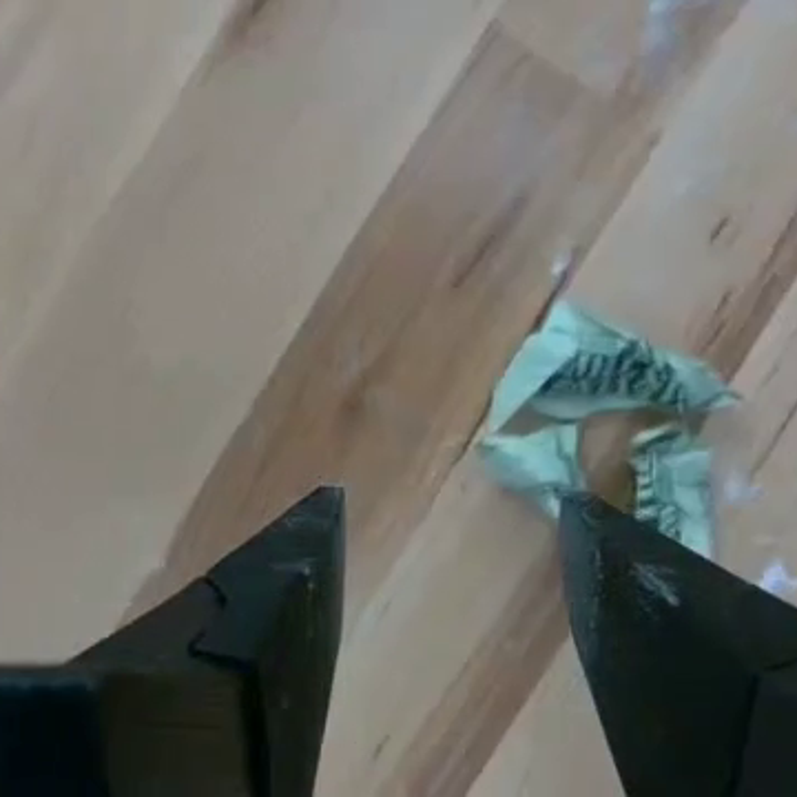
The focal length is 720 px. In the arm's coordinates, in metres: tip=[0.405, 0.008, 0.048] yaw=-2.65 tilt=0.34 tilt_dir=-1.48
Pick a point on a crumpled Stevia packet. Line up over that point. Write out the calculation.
Crumpled Stevia packet: pixel (596, 364)
Where the gripper would land: (419, 489)
Error right in the picture ~ 0.034 m
Error up in the picture ~ 0.026 m
Picture right, in the arm's axes = (cos(yaw), sin(yaw)) = (cos(-2.65), sin(-2.65)) = (-0.882, -0.472)
Picture up, in the arm's axes = (-sin(yaw), cos(yaw)) = (0.472, -0.882)
Move = error right * picture right + error up * picture up = 0.034 * (-0.882, -0.472) + 0.026 * (0.472, -0.882) = (-0.018, -0.039) m
Target = tip + move = (0.405, 0.008) + (-0.018, -0.039) = (0.387, -0.031) m
Distance to move = sqrt((-0.018)**2 + (-0.039)**2) = 0.043 m
Already lined up (within 0.02 m)? 0.043 >= 0.02, so no
